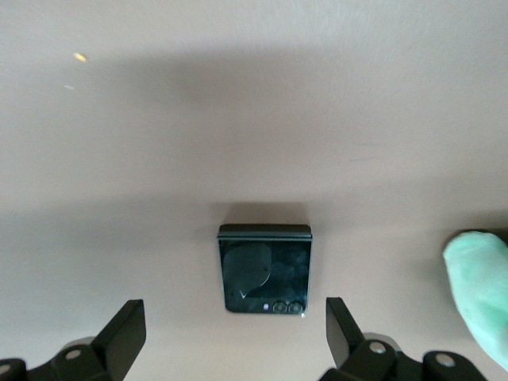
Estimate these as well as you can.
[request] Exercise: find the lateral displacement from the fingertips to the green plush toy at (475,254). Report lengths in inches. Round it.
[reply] 7 inches to the right.
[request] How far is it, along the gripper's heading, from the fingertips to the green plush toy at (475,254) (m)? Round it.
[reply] That'd be 0.05 metres.
